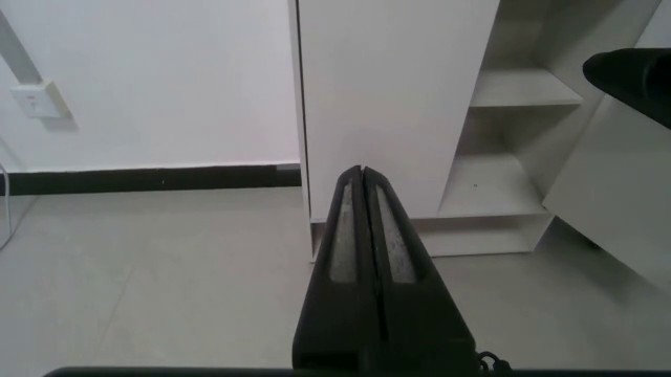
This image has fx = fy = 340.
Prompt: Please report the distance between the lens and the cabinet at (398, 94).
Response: 0.419m

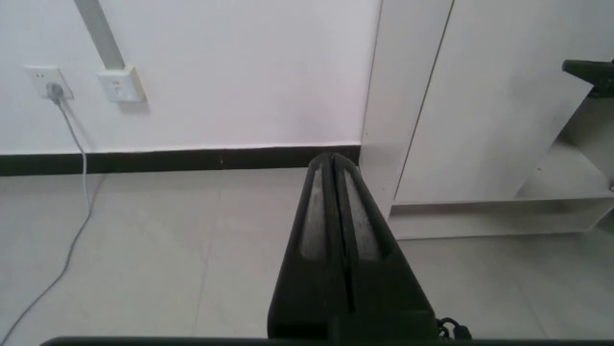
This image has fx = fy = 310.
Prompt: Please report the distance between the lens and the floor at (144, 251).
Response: 0.596m

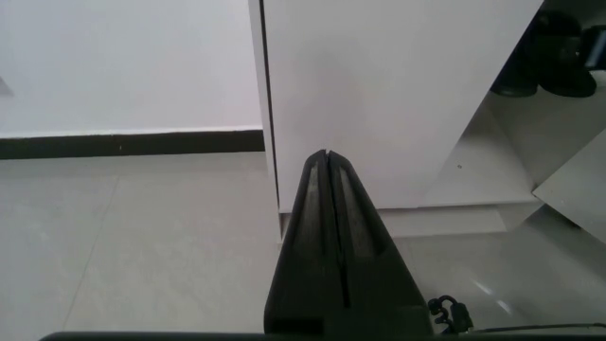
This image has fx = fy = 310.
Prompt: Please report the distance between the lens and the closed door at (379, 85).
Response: 0.283m

